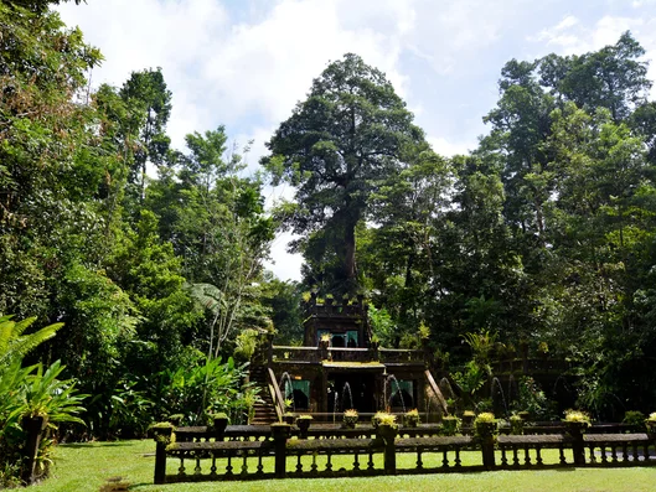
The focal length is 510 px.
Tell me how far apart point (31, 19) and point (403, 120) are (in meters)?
31.8

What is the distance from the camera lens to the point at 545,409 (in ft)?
64.8

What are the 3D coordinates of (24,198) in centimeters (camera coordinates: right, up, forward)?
(-702, 109, 1183)

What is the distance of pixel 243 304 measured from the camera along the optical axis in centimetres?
2442

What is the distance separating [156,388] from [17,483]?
843cm

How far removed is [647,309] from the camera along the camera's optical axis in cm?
1765

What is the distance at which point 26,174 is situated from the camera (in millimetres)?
11815

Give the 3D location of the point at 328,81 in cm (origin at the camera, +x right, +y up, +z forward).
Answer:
(0, 1375, 4256)

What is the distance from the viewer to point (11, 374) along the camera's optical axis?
8457 mm

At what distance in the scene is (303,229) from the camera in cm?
4095

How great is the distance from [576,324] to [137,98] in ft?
80.4

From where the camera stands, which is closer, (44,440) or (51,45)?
(44,440)

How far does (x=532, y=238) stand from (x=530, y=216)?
3740mm

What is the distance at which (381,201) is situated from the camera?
34518mm

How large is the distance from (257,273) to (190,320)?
8676mm

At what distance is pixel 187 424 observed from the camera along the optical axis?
15.7 meters

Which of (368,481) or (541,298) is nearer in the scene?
(368,481)

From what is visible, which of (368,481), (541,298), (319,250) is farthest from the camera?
(319,250)

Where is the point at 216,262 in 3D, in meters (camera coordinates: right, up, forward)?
(-5.90, -0.85, 27.02)

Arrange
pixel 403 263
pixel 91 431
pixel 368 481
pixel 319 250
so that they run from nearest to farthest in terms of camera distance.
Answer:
pixel 368 481, pixel 91 431, pixel 403 263, pixel 319 250

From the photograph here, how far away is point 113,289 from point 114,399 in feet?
10.8

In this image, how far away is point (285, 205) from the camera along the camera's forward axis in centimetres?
2434

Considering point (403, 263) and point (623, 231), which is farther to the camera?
point (403, 263)
